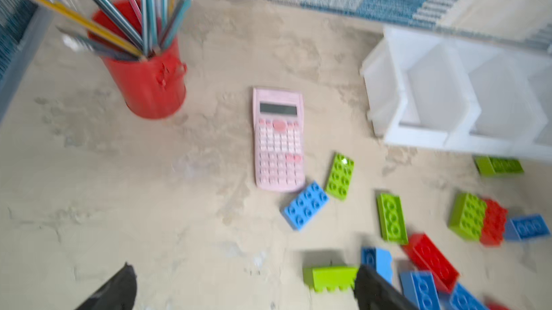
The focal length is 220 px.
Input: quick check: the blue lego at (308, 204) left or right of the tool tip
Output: Right
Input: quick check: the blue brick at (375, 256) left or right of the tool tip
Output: Right
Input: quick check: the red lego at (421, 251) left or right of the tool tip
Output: Right
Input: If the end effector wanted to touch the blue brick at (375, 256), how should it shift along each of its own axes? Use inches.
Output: Right by 6.8 in; down by 6.5 in; forward by 5.4 in
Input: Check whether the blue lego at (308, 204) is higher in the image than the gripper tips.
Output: Yes
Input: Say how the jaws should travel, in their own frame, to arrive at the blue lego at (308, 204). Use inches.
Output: Right by 3.5 in; down by 4.6 in; forward by 7.1 in
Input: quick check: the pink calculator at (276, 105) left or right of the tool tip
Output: Right
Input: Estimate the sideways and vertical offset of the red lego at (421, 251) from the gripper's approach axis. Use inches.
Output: Right by 9.6 in; down by 6.7 in
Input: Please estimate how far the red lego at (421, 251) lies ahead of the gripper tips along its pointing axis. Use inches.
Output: Approximately 5.9 in
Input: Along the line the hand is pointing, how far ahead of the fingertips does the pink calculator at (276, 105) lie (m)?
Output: Approximately 0.287 m
